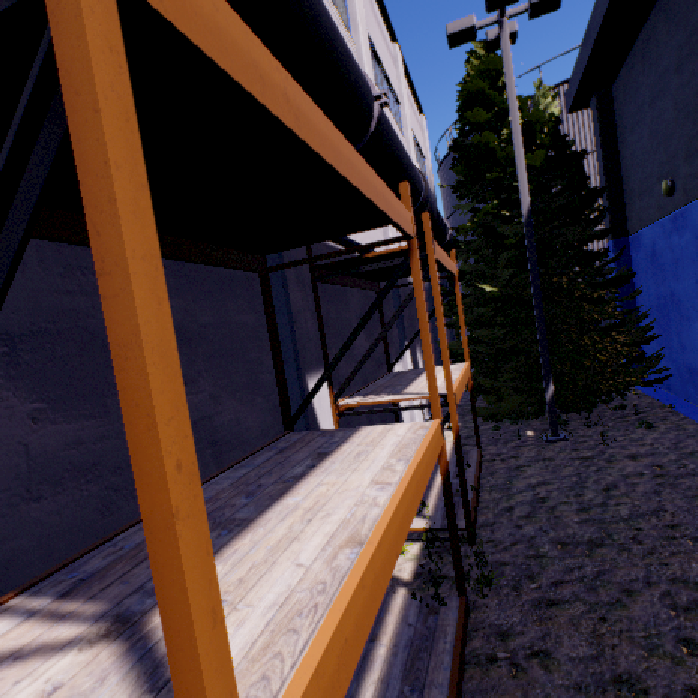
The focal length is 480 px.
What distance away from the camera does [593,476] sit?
927cm

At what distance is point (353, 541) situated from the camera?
8.23 ft

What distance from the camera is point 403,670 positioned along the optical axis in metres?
4.31

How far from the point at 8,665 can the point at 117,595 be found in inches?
20.6

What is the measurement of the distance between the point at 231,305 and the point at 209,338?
2.11ft

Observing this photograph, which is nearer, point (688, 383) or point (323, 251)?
point (323, 251)

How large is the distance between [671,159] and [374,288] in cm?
832

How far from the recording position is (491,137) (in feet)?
52.1

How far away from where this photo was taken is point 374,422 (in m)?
10.2

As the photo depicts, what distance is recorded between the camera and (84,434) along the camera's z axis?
9.93 ft

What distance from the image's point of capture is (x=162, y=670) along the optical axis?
5.29ft

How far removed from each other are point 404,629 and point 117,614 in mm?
3717

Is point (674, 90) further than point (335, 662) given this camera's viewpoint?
Yes

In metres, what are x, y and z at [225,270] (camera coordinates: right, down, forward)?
(-1.35, -0.84, 5.13)

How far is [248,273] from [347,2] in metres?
11.7

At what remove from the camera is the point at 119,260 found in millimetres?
968

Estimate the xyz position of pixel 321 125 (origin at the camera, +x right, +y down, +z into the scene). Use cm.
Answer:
(-15, -112, 248)

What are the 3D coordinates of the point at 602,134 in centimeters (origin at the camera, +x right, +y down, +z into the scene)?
(847, -723, 1763)

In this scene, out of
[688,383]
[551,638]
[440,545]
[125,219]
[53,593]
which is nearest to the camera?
[125,219]

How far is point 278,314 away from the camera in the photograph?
6181 millimetres

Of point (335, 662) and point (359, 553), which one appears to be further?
point (359, 553)

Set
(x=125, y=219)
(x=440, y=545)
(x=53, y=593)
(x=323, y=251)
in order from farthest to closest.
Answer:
(x=323, y=251) > (x=440, y=545) > (x=53, y=593) > (x=125, y=219)

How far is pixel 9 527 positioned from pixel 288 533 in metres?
1.55
